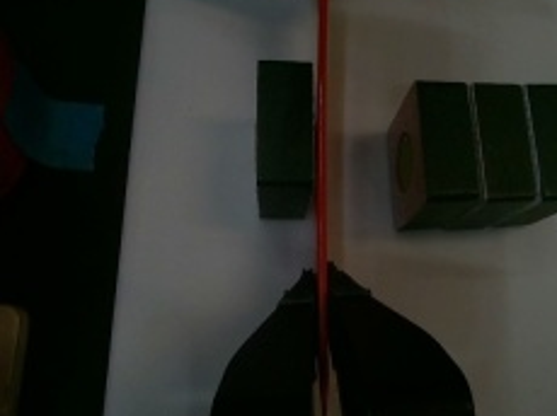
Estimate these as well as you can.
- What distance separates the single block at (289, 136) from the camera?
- roughly 126 millimetres
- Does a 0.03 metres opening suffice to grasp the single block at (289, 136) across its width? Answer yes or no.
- yes
